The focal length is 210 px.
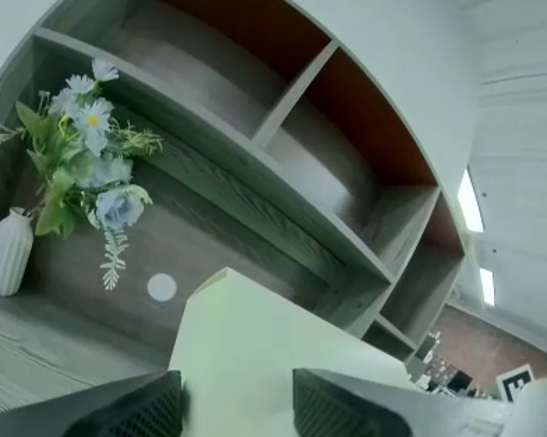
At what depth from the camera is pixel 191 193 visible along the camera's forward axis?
0.316 meters

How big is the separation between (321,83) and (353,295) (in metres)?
0.377

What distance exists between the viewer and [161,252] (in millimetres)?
300

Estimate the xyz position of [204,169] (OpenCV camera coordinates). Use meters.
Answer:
(-0.102, -0.077, 0.309)

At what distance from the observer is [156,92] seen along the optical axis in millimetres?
181

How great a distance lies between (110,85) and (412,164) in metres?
0.482

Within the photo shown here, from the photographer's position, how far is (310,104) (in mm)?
396

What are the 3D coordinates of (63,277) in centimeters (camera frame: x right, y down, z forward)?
(-33.8, 7.8, 22.8)

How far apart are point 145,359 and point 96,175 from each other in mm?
288

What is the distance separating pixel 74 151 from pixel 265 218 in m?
0.279

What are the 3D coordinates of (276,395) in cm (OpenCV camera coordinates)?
(0.5, 8.2, 7.7)

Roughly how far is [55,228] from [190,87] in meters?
0.286

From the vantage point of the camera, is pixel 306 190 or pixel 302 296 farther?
pixel 302 296

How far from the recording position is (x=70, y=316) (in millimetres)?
212

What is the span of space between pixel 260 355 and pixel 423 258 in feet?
2.100

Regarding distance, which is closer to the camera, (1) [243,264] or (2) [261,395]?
(2) [261,395]

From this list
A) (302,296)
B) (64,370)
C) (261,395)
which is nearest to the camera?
(261,395)

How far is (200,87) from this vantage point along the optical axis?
0.313 metres

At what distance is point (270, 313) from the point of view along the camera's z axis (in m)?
0.103

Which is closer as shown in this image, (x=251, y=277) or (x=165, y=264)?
(x=165, y=264)

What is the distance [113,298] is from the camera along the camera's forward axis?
266mm

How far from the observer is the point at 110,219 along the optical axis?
16.9 centimetres

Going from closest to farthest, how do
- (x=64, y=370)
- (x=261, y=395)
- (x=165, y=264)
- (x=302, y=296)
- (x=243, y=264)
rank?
1. (x=261, y=395)
2. (x=64, y=370)
3. (x=165, y=264)
4. (x=243, y=264)
5. (x=302, y=296)
